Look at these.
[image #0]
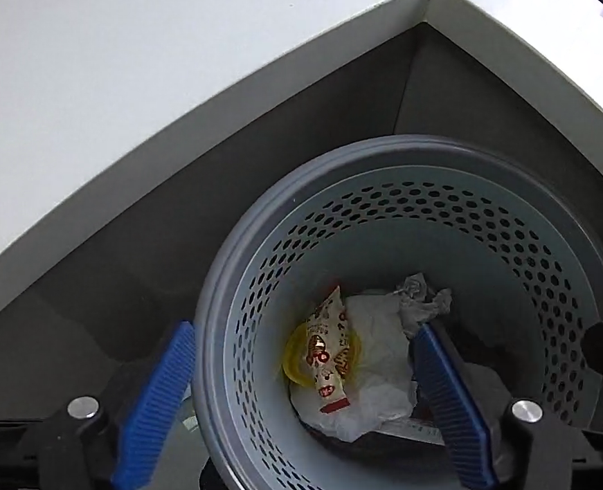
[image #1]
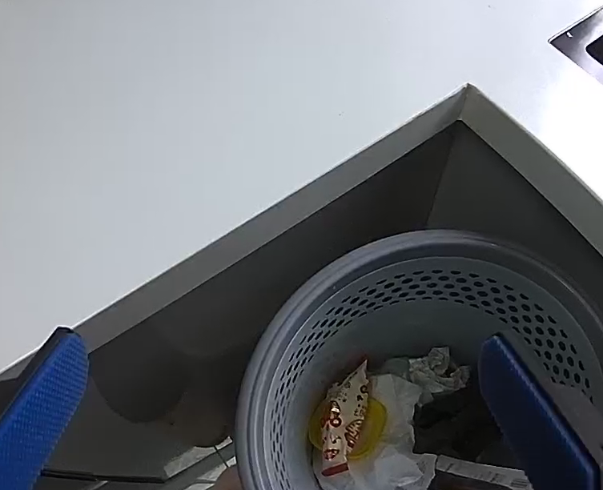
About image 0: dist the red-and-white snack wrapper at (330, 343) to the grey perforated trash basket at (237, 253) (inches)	7
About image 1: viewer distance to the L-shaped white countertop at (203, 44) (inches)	13
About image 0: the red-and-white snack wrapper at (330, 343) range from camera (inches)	15
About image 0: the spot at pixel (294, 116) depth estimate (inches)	10
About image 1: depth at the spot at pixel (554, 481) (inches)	3
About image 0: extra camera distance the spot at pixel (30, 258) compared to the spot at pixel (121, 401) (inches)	4
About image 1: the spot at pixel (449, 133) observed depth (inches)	15
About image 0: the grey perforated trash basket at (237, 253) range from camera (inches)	9
